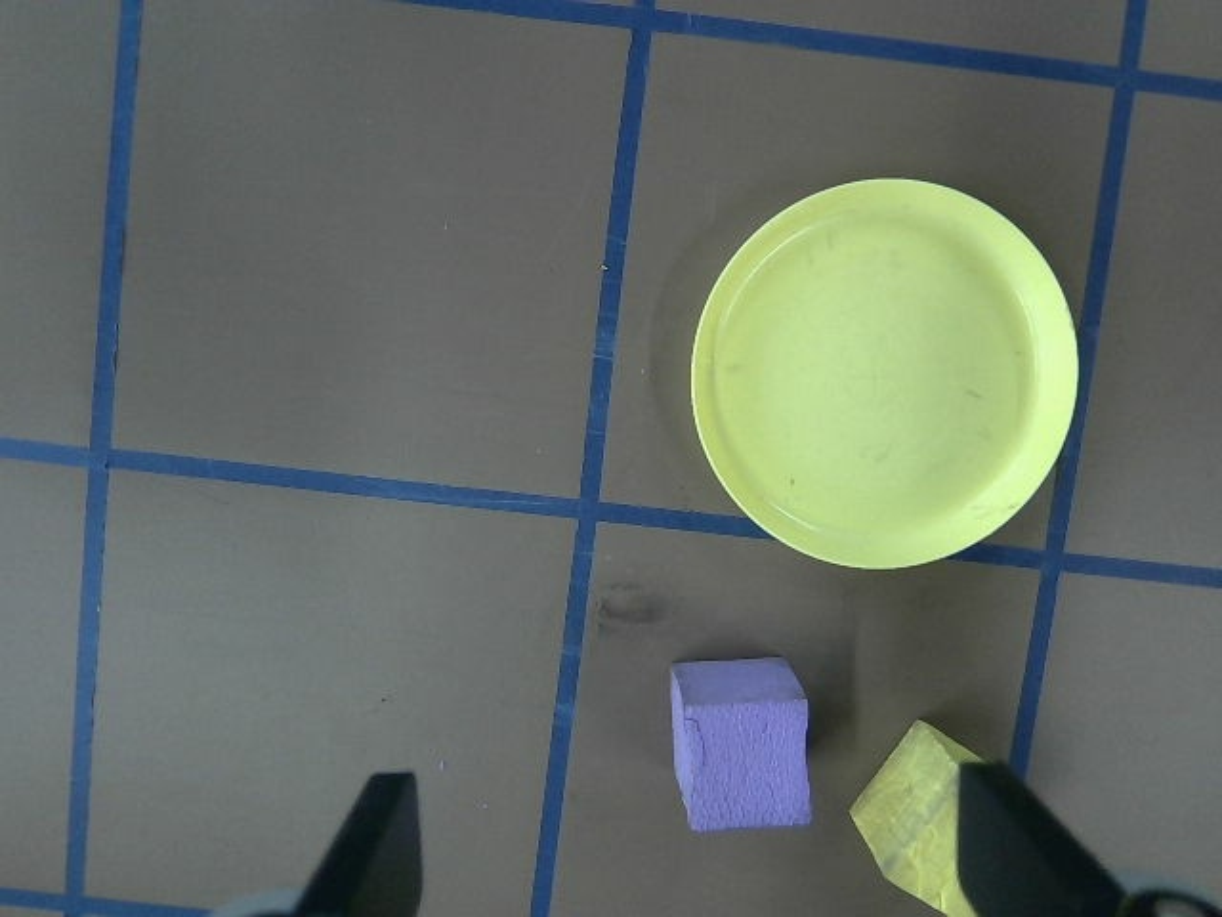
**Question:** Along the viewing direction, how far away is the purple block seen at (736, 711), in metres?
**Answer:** Roughly 0.390 metres

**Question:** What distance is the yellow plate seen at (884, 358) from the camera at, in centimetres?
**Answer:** Roughly 43.7 centimetres

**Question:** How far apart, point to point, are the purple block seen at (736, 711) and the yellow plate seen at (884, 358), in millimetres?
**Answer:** Roughly 186 millimetres

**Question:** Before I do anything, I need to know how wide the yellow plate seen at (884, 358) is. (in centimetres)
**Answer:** Roughly 18.5 centimetres

